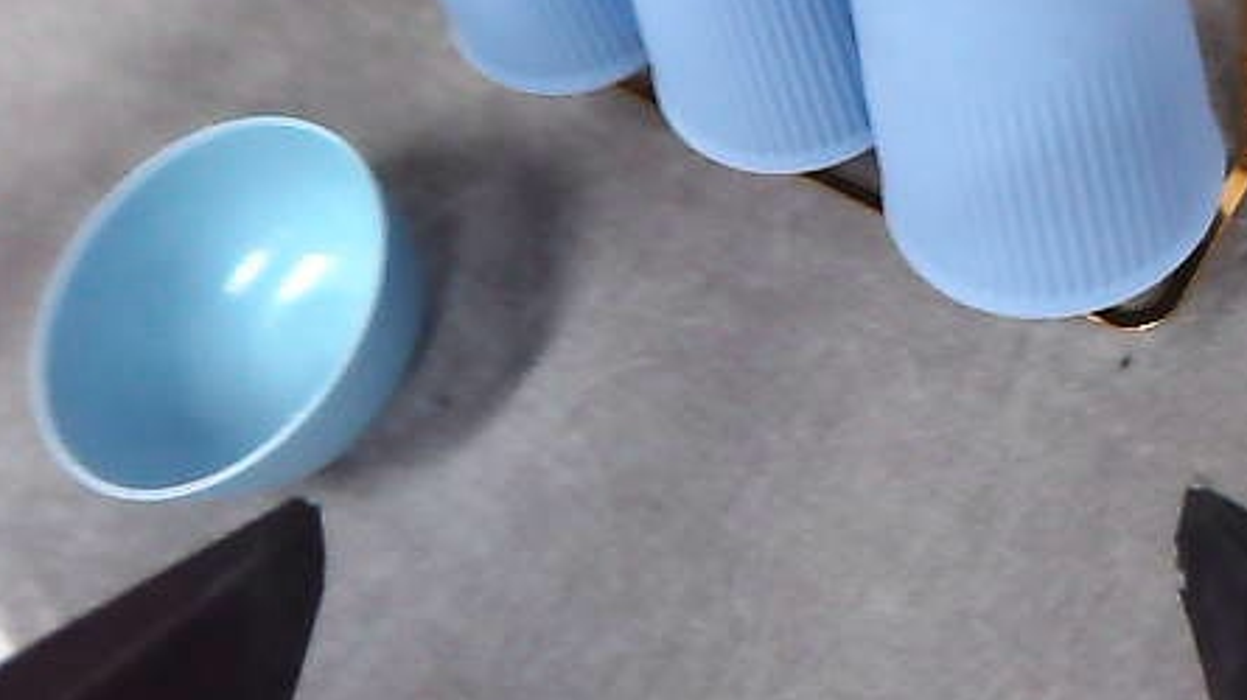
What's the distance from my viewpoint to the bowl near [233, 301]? 42.2 cm.
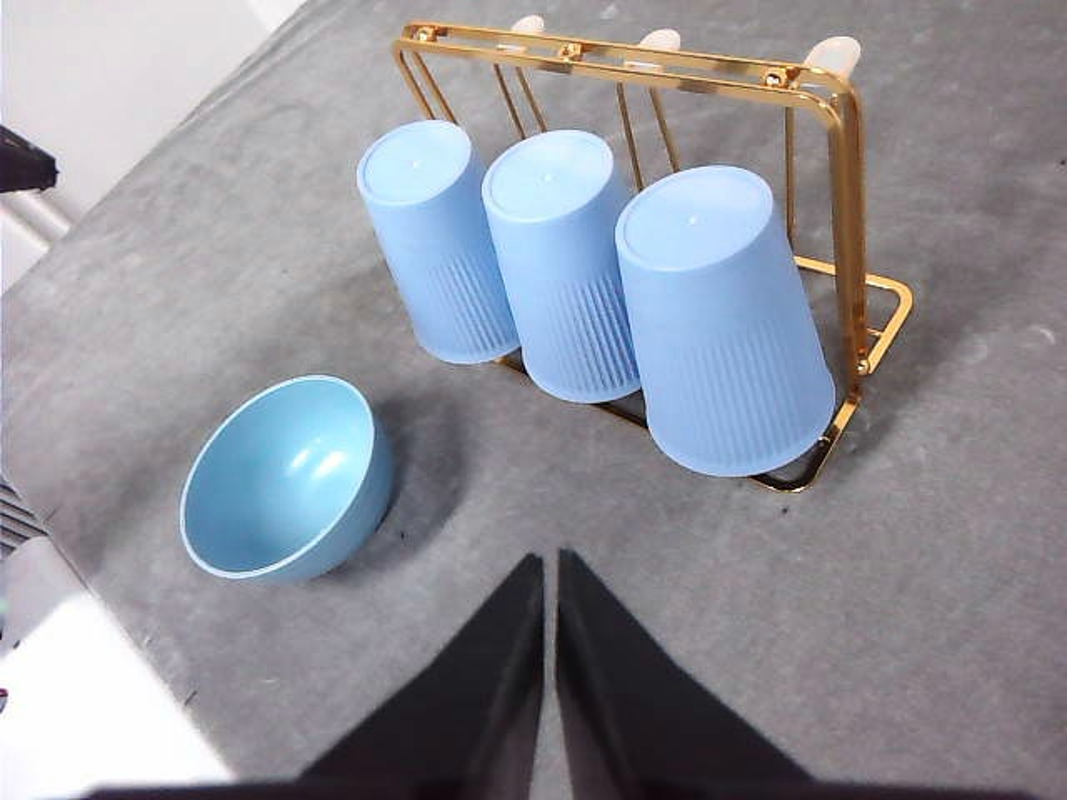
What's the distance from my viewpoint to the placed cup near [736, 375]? 27.4 cm.
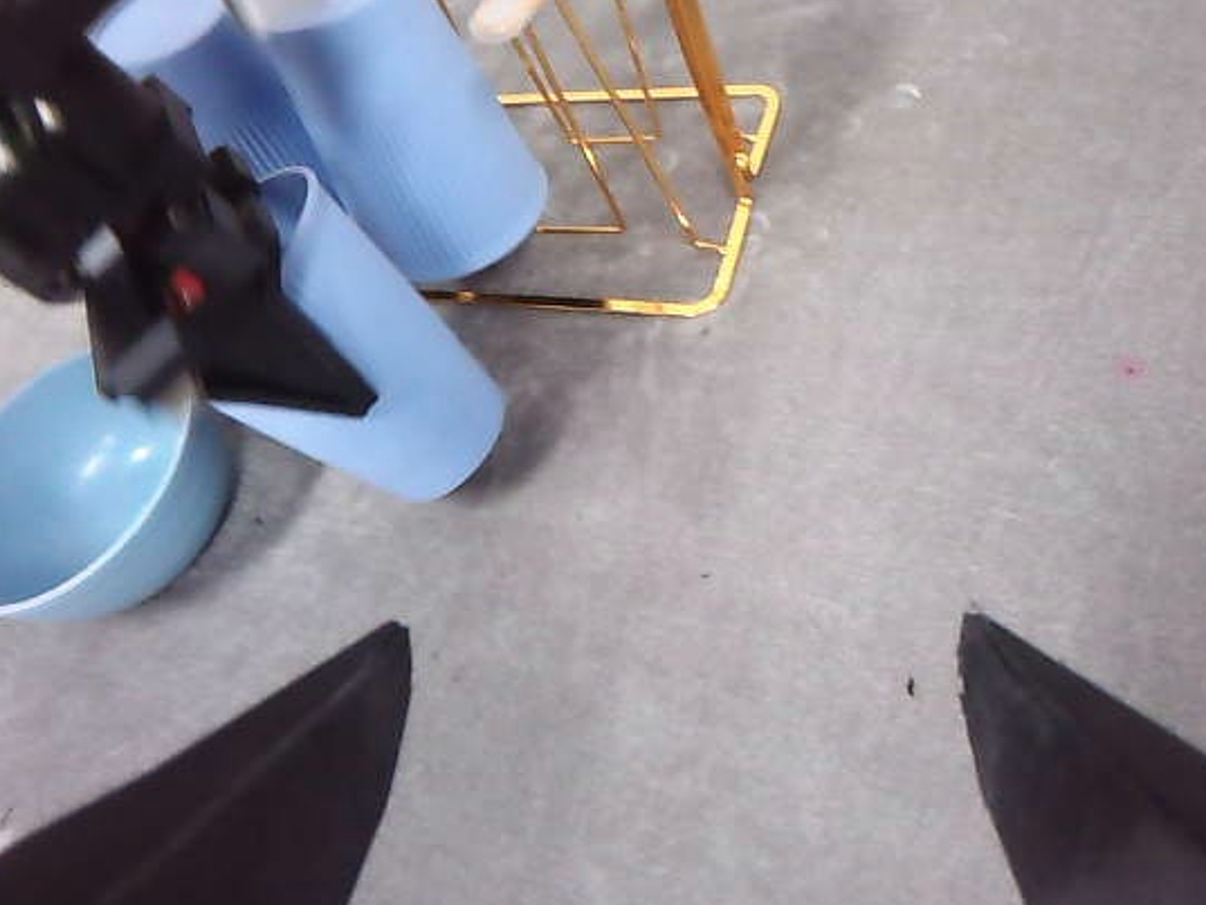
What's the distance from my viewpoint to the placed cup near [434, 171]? 38.0 cm.
